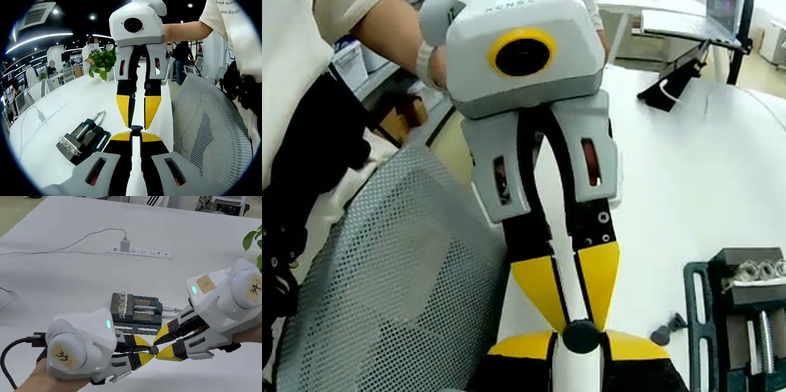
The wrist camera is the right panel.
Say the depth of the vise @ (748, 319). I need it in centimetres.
About 16.1 cm.
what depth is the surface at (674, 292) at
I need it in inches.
About 8.6 in.
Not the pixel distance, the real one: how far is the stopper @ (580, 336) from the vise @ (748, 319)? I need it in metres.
About 0.196 m.
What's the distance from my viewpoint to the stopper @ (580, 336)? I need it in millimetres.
About 109 mm.
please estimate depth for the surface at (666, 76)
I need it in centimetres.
About 37.9 cm.
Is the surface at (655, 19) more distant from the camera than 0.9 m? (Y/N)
N.
